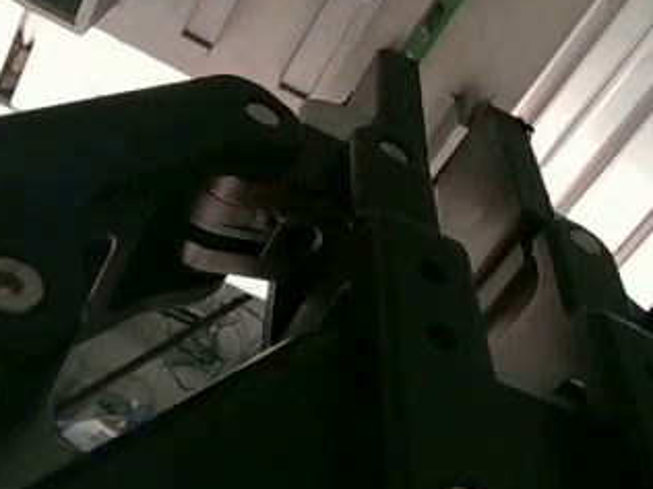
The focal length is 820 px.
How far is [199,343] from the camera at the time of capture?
1.53 meters

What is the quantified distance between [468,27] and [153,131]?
23.7 centimetres

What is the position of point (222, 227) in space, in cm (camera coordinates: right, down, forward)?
(-1.4, -0.2, 11.2)

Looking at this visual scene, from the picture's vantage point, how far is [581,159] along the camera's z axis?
35.1 centimetres

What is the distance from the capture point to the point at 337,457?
7.7cm

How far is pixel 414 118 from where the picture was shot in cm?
13.2

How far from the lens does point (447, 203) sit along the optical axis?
15.1 centimetres

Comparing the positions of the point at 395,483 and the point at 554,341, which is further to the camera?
the point at 554,341

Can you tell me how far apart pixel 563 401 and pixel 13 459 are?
5.9 cm

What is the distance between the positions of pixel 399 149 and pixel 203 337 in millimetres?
1431

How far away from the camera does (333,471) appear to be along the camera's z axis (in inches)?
2.96

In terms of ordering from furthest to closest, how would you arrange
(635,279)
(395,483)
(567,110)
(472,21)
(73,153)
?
(635,279), (567,110), (472,21), (73,153), (395,483)

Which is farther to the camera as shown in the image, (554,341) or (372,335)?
(554,341)

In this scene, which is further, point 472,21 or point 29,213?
point 472,21

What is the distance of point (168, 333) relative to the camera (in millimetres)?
1411

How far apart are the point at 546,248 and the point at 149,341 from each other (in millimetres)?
1374

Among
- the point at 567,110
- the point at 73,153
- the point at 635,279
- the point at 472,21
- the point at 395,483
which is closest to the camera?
the point at 395,483

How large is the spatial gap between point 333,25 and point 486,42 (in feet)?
0.20

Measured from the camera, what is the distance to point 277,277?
11.4 centimetres

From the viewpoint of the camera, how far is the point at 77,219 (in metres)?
0.08

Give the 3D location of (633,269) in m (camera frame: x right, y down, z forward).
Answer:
(0.146, 0.012, 0.382)

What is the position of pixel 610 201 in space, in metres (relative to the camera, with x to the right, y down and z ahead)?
(0.129, -0.020, 0.362)

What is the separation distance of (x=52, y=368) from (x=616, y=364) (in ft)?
0.20
